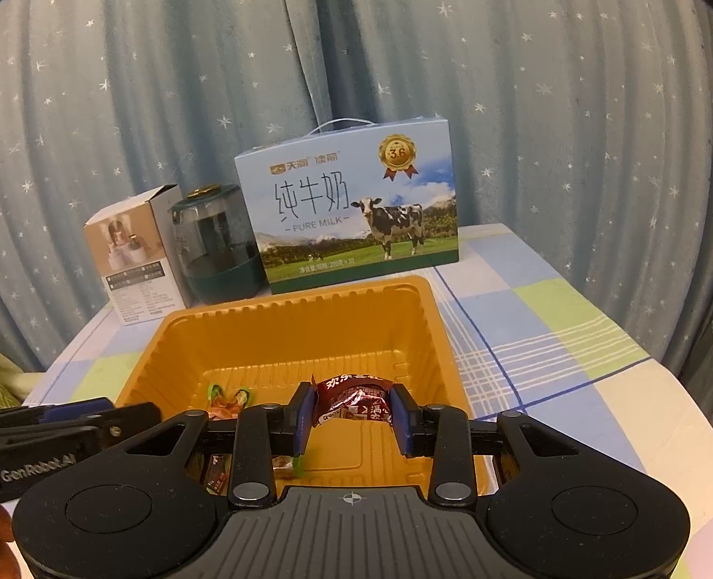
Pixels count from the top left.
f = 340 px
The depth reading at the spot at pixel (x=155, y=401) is 26.2 cm.
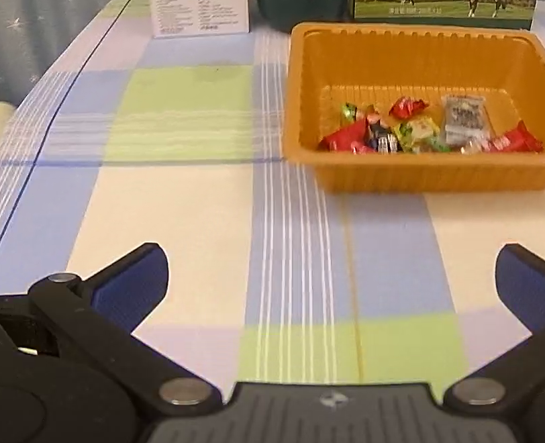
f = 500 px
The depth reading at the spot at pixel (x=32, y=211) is 42.3 cm.
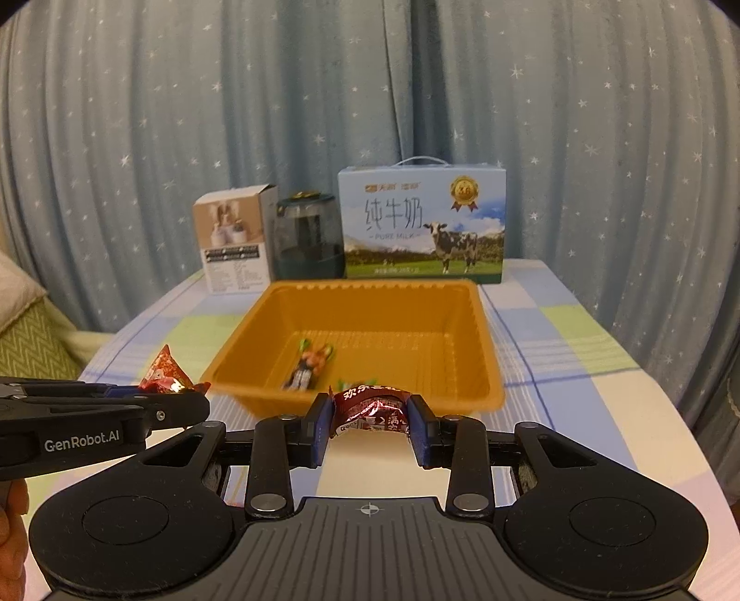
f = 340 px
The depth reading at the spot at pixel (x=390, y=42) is 51.2 cm.
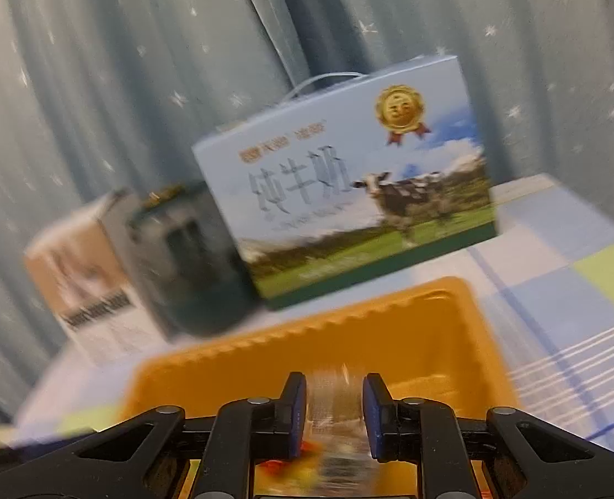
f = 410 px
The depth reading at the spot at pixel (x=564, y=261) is 33.9 cm.
